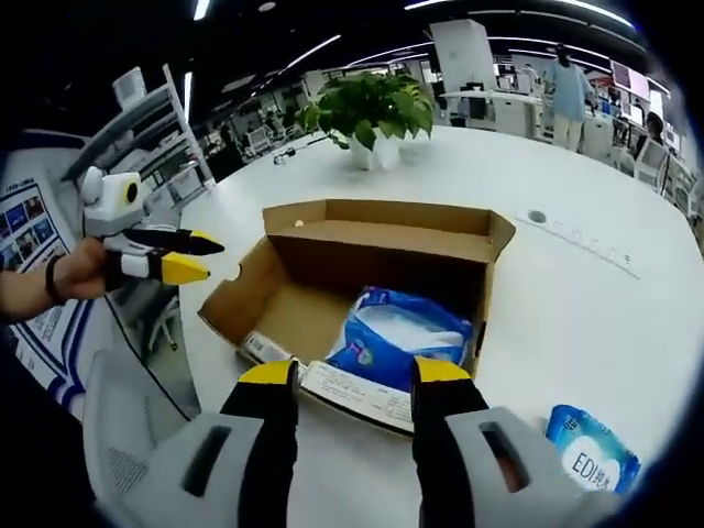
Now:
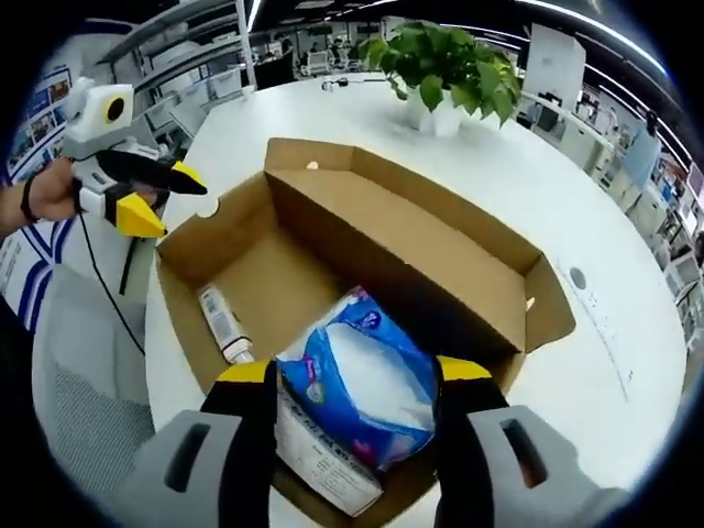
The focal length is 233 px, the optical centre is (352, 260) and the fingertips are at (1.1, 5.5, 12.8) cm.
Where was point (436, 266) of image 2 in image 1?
[412, 246]
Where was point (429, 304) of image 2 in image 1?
[418, 269]
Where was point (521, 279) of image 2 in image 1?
[484, 237]
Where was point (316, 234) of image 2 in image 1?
[322, 267]
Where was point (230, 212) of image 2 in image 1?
[251, 273]
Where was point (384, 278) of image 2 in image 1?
[380, 274]
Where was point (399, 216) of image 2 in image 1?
[377, 232]
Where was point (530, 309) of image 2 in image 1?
[492, 245]
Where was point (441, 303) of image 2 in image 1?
[424, 263]
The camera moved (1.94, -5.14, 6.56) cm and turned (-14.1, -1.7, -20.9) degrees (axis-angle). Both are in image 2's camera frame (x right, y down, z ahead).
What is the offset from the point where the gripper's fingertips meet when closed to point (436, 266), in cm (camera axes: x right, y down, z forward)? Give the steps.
Same point in image 1: (412, 246)
Lens distortion: small
With the camera's turn undone = (412, 246) rotated by (14.1, 1.7, 20.9) degrees = (433, 213)
Disparity in y = 213 - 266 = -53 px
Pixels from centre = 213 - 260 = -47 px
Depth = (focal length · move down - pixels from centre · move ahead) / disparity = (233 · (-5.14) - (-47) · 6.56) / (-53) = (-1197.62 - (-308.32)) / (-53) = -889.3 / (-53) = 16.8 cm
Right of the camera ≈ 6.3 cm
Down from the camera ≈ 0.4 cm
From the fingertips = (right, down, depth) - fingertips = (6.3, 0.4, 16.8) - (1.1, 5.5, 12.8) = (5.2, -5.1, 4.0) cm
Would the fingertips close on that exact spot? no
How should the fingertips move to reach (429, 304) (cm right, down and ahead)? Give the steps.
Same point in image 1: (418, 269)
Lens distortion: small
With the camera's turn undone = (418, 269) rotated by (14.1, 1.7, 20.9) degrees = (429, 237)
Disparity in y = 237 - 304 = -67 px
Pixels from centre = 237 - 260 = -23 px
Depth = (focal length · move down - pixels from centre · move ahead) / disparity = (233 · (-5.14) - (-23) · 6.56) / (-67) = (-1197.62 - (-150.88)) / (-67) = -1046.74 / (-67) = 15.6 cm
Right of the camera ≈ 5.4 cm
Down from the camera ≈ 3.1 cm
From the fingertips = (right, down, depth) - fingertips = (5.4, 3.1, 15.6) - (1.1, 5.5, 12.8) = (4.3, -2.4, 2.8) cm
Would the fingertips close on that exact spot? no
